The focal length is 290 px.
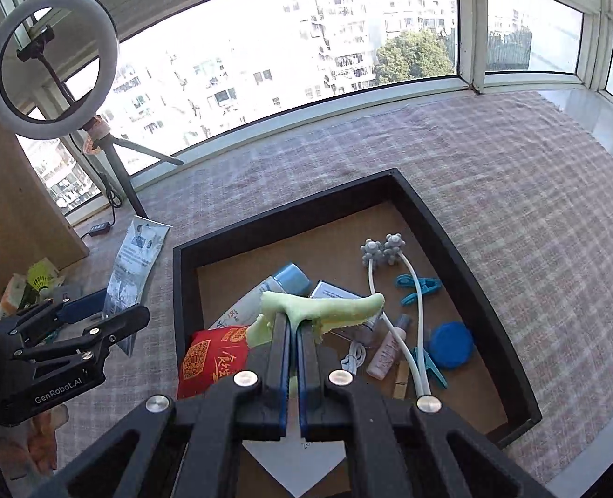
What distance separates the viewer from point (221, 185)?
19.17 inches

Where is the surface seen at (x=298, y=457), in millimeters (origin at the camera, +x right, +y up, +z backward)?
(-4, -180, -201)

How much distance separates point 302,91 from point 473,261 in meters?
0.45

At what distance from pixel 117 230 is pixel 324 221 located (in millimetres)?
417

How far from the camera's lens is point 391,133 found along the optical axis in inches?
18.92

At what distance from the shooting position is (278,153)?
1.659 ft

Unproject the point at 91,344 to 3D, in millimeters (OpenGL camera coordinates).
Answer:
(-125, -56, -126)

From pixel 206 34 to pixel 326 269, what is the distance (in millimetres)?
454

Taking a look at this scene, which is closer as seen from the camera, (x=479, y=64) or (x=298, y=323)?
(x=298, y=323)

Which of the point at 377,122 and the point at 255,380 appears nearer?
the point at 255,380

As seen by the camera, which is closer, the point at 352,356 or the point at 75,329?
the point at 352,356

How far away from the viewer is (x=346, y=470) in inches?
8.38

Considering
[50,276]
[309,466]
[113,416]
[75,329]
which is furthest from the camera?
[50,276]

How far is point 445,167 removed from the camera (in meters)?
0.41

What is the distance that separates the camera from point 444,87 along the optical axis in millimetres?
536

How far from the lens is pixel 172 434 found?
59mm

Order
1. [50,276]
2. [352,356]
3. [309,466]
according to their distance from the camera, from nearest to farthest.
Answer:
[309,466] → [352,356] → [50,276]

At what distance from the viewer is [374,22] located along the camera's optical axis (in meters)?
0.43

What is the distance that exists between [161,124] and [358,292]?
1.620 ft

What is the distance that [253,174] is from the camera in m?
0.48

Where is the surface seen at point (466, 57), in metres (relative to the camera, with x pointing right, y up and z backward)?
(0.385, 0.446, -0.486)

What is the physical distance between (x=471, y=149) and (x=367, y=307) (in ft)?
1.44

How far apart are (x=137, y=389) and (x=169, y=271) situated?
0.596ft
